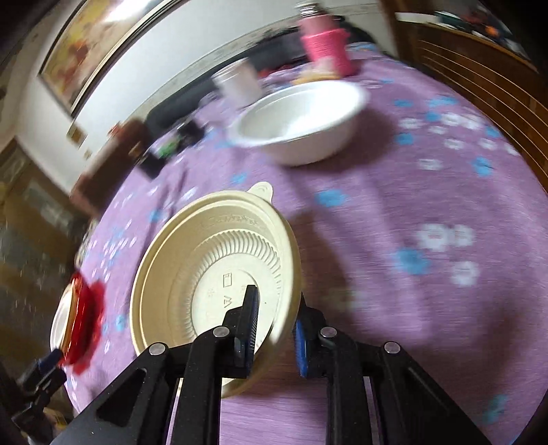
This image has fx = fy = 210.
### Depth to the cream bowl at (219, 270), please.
16 cm

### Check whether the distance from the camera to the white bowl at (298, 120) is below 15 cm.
No

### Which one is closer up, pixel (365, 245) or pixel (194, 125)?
Pixel (365, 245)

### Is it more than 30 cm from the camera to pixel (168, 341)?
No

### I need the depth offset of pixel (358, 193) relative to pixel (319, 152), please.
-3 cm

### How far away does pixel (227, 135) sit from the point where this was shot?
34 cm

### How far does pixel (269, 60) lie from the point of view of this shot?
100 cm

